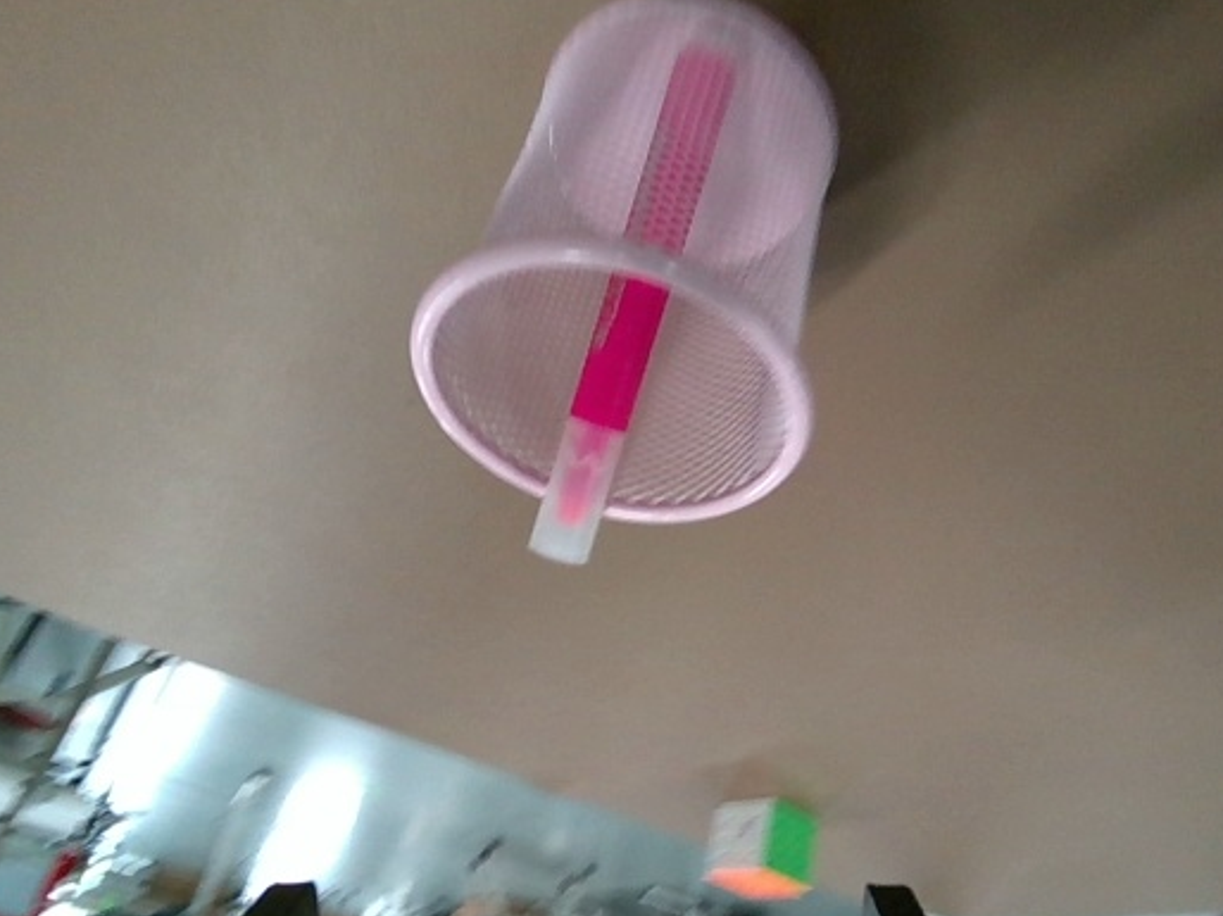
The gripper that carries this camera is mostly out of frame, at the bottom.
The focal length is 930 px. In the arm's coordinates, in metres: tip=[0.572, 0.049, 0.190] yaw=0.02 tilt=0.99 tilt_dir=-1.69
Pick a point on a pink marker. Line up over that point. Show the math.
Pink marker: pixel (691, 115)
Spot straight below the gripper: (749, 184)
Error right in the picture ≈ -0.011 m
Error up in the picture ≈ 0.050 m
Picture right, in the arm's axes = (cos(yaw), sin(yaw)) = (cos(0.02), sin(0.02)) = (1.000, 0.020)
Picture up, in the arm's axes = (-sin(yaw), cos(yaw)) = (-0.020, 1.000)
Move = error right * picture right + error up * picture up = -0.011 * (1.000, 0.020) + 0.050 * (-0.020, 1.000) = (-0.012, 0.050) m
Target = tip + move = (0.572, 0.049) + (-0.012, 0.050) = (0.560, 0.099) m
Length of the move = sqrt((-0.012)^2 + 0.050^2) = 0.051 m
Already lined up (within 0.02 m)? 0.051 >= 0.02, so no
